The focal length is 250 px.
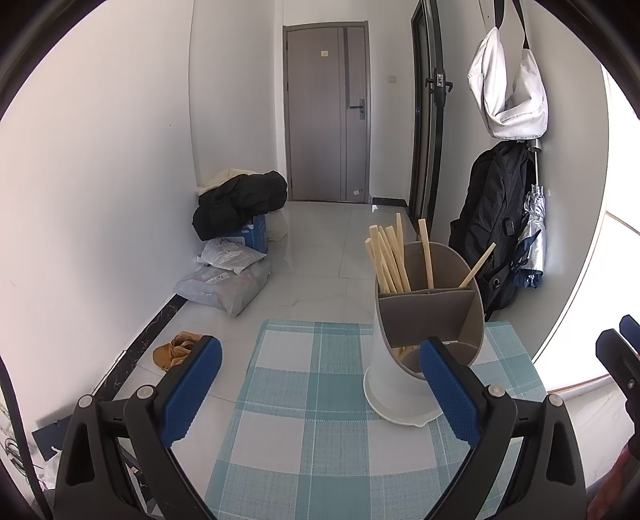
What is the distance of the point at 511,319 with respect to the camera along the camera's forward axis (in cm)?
50.8

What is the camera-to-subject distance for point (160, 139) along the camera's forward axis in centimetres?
78.8

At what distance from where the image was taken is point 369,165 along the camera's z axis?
229.7 centimetres

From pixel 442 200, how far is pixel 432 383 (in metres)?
1.232

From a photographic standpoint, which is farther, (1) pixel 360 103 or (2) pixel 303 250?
(1) pixel 360 103

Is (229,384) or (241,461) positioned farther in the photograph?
(229,384)

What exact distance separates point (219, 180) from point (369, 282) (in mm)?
941

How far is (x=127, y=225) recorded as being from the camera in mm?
719

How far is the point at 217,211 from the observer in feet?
3.374

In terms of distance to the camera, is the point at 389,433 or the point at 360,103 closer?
the point at 389,433

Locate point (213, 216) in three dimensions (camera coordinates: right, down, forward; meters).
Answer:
(-0.481, -0.254, 1.024)

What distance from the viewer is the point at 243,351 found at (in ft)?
2.834

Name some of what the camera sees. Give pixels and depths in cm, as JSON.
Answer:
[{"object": "grey divided insert", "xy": [424, 324], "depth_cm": 23.2}, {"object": "backpack", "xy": [492, 232], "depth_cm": 44.0}, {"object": "box", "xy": [253, 235], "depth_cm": 128.5}, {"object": "blue-and-white checked mat", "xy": [316, 420], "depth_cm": 25.0}]

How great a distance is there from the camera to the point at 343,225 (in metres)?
1.973

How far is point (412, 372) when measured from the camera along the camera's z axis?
0.185 meters

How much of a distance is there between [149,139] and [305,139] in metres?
1.827

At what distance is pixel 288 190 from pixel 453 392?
271.4 centimetres

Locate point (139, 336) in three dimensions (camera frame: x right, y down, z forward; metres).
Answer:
(-0.738, 0.259, 0.788)
